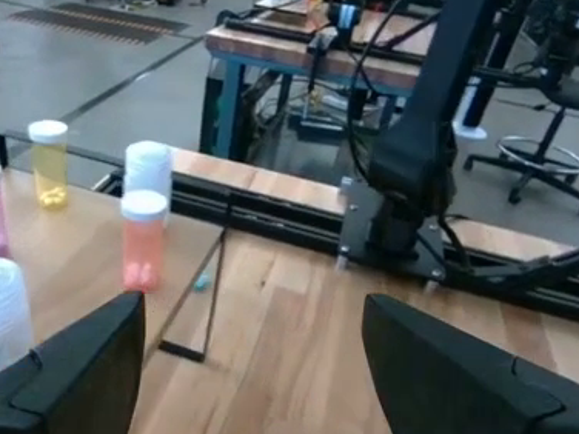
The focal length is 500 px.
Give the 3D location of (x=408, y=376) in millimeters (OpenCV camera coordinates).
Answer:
(20, 28, 90)

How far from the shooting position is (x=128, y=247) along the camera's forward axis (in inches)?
11.35

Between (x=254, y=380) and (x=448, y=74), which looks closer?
(x=254, y=380)

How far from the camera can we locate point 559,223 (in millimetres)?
2684

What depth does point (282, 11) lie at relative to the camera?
1911 mm

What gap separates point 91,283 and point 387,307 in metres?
0.246

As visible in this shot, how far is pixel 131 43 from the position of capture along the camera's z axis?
414.7cm

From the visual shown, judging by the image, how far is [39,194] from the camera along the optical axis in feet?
1.195

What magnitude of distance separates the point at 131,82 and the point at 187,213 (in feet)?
10.085

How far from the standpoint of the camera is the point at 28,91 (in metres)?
2.995

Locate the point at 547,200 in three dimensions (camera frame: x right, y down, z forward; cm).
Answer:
(137.7, -8.4, 290.5)

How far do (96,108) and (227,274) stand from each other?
2706mm

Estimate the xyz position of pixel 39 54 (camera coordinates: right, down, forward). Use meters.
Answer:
(-1.900, -1.242, 3.589)

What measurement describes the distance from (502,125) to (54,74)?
3214 mm

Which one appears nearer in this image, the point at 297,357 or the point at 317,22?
the point at 297,357

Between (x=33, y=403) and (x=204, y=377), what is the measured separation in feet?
1.322

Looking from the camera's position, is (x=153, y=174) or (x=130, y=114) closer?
(x=153, y=174)

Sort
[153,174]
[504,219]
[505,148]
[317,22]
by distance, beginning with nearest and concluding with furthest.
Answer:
[153,174] < [317,22] < [504,219] < [505,148]

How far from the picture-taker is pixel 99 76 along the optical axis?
3396 mm

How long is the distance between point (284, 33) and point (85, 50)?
280.7 centimetres

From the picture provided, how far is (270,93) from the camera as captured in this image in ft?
9.423

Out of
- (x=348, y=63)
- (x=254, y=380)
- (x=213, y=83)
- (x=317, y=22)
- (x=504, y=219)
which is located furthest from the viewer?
(x=504, y=219)

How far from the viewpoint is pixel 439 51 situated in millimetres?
533
